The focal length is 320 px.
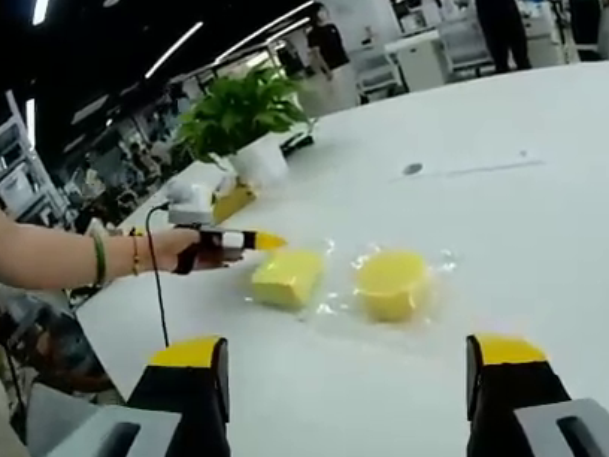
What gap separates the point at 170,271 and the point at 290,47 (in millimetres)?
5267

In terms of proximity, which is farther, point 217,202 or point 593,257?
point 217,202

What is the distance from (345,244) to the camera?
477mm

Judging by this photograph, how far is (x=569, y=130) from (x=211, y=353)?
2.054 ft

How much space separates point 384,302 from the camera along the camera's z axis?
0.313 metres

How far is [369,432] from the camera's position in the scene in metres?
0.231

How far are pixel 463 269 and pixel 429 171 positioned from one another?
26.1 centimetres

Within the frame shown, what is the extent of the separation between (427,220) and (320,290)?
181mm

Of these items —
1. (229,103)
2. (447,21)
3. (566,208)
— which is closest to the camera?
(566,208)

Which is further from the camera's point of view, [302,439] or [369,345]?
[369,345]

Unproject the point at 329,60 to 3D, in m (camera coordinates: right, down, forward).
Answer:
(0.213, -1.696, 2.869)

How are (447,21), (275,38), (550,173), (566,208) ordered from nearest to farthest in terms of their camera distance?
(566,208) → (550,173) → (447,21) → (275,38)

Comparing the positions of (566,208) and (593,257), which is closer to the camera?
(593,257)

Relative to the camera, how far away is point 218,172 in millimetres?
1321

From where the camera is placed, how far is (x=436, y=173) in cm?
51.1

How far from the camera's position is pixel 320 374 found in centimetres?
31.0

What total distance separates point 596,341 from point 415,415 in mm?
172

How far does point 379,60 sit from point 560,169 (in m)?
3.279

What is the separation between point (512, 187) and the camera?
38.0 cm

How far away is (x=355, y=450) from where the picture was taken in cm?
22.2

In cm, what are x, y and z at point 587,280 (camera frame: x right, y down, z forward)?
(27.3, 6.0, 21.4)

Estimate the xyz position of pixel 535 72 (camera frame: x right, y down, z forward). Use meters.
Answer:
(0.694, -0.472, 0.684)

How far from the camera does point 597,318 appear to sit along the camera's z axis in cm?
18.1
